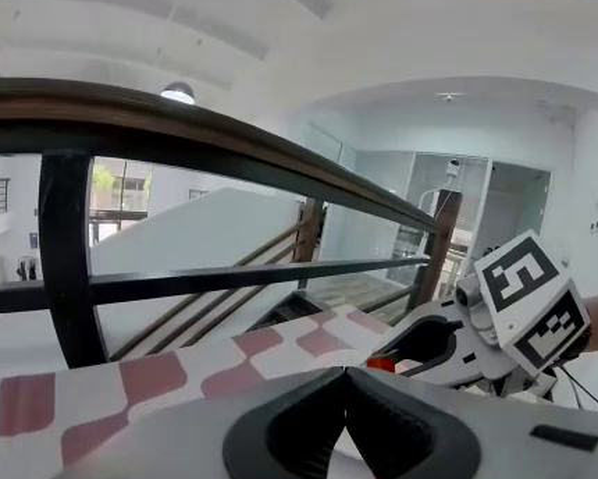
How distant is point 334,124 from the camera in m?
3.41

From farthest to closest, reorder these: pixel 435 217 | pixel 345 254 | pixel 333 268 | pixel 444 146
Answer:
pixel 345 254 > pixel 444 146 > pixel 435 217 > pixel 333 268

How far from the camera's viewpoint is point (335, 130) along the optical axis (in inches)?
138.27

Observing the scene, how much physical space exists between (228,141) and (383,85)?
1.97m

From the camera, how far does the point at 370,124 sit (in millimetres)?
3605

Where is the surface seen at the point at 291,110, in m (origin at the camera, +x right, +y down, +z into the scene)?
(-0.151, -1.701, 2.648)

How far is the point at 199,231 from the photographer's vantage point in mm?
1719

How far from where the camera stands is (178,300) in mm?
1691

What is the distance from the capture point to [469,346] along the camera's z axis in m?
0.13

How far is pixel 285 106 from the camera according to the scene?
2.68 m

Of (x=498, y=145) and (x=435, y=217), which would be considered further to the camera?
(x=498, y=145)

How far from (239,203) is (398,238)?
2700 mm

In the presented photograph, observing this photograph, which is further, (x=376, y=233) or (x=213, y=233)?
(x=376, y=233)

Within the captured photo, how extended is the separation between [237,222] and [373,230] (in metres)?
2.65

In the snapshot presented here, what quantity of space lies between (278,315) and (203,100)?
5274 millimetres

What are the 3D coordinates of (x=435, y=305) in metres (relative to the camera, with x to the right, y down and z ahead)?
(0.144, 0.069, 0.184)

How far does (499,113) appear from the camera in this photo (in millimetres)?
1993

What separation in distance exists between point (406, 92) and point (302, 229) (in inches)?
66.43

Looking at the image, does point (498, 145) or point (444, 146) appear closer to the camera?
point (498, 145)

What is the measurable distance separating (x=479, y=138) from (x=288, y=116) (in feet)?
9.18

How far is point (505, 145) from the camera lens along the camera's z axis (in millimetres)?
2005

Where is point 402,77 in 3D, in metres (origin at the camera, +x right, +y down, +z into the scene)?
(0.784, -1.400, 1.424)

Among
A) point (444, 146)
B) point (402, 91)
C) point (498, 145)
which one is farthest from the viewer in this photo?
point (444, 146)
